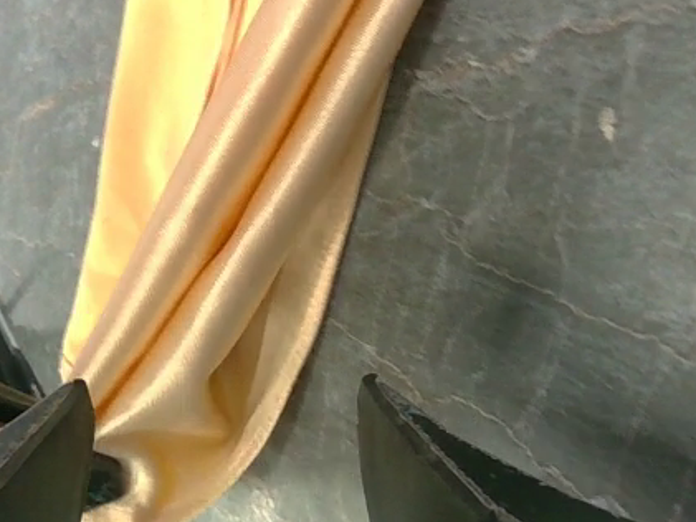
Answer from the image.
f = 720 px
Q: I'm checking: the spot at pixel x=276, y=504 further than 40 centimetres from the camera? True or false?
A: false
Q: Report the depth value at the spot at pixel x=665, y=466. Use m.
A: 0.129 metres
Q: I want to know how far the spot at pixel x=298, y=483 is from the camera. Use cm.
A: 20.7 centimetres
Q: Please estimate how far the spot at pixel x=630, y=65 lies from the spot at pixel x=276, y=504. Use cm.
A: 15.1 centimetres
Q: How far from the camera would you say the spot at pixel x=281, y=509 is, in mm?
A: 213 millimetres
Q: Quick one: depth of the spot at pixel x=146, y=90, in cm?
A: 26.8 centimetres
